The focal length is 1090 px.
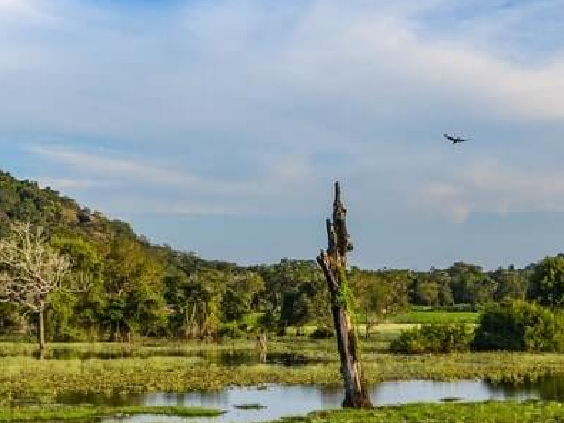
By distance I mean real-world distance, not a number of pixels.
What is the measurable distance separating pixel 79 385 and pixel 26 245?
28.0m

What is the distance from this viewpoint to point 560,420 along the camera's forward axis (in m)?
36.2

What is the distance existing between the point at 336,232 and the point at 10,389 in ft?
53.7

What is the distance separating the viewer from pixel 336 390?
167ft

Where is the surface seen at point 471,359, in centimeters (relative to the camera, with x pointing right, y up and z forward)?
(1225, -959, 7336)

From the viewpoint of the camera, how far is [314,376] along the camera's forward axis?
188 feet

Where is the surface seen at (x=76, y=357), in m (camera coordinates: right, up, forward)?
(-13.55, -9.63, 71.26)

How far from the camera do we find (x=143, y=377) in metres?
55.2

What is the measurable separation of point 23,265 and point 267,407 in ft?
128

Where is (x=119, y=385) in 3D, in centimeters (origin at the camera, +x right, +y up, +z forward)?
(-771, -817, 5134)

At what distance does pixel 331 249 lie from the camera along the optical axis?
1625 inches

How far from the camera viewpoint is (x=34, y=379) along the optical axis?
2059 inches

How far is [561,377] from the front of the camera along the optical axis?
5985cm

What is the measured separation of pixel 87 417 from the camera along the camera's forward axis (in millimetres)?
37330

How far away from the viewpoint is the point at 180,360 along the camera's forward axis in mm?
69346
